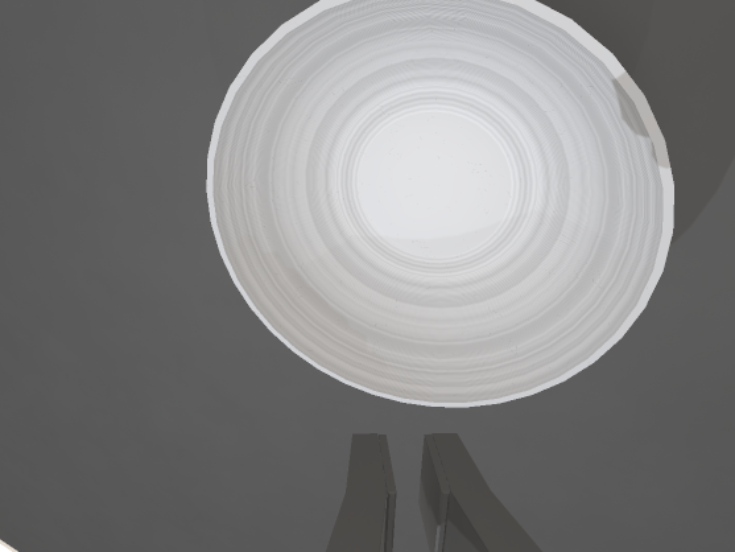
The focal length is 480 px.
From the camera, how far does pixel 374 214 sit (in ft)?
0.838

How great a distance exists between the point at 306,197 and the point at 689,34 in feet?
0.552

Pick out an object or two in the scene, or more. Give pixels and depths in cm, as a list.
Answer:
- bowl [440,192]: 23.9 cm

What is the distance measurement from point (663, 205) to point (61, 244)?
0.363 meters

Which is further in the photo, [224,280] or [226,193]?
[224,280]

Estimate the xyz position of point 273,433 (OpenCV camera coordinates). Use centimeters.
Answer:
(-7.7, 12.9, 38.9)

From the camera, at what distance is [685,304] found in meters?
0.240

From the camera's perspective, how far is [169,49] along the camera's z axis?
242 millimetres

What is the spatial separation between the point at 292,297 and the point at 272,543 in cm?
36.5

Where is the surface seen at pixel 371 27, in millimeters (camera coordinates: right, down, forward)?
(1, -90, 178)

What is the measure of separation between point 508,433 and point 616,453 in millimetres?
64

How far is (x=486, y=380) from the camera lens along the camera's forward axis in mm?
232

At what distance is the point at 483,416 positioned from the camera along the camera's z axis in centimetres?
31.5

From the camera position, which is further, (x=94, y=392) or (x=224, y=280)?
(x=94, y=392)

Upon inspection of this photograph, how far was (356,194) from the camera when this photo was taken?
0.252m

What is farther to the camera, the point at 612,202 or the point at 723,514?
the point at 723,514

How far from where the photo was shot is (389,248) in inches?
10.34

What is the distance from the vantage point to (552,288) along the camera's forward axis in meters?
0.225
